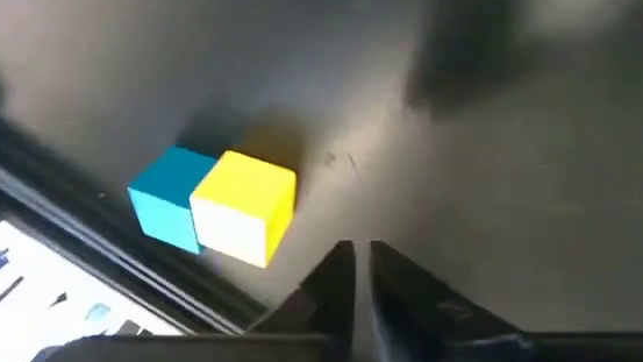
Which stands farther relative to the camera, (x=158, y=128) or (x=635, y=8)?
(x=158, y=128)

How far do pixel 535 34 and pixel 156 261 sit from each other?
0.220m

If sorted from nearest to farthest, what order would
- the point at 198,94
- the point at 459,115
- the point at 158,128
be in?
1. the point at 459,115
2. the point at 198,94
3. the point at 158,128

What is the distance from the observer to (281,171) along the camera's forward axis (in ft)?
0.480

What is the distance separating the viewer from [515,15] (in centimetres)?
8.7

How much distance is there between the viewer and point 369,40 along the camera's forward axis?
0.337 ft

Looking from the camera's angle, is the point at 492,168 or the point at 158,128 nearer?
the point at 492,168

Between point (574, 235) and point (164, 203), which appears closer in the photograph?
point (574, 235)

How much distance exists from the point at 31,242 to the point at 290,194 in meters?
0.216

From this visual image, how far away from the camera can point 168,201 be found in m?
0.140

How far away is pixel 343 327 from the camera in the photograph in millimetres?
63

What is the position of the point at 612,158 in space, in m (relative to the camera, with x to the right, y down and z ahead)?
(0.079, -0.006, 0.100)

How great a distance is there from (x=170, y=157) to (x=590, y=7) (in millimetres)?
145

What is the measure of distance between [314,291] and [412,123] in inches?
2.51

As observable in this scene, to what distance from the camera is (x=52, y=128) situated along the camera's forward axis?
0.186m

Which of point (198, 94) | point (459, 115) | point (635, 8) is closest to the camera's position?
point (635, 8)

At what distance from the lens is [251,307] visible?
0.795 feet

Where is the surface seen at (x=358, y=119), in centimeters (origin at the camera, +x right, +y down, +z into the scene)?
(1.2, -1.9, 12.0)

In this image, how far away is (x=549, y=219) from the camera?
120mm

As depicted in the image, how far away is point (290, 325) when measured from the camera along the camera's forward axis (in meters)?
0.060

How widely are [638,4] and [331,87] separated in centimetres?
7.4

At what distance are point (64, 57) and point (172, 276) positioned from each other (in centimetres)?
13.2

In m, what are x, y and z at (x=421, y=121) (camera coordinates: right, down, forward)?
(0.030, -0.018, 0.113)
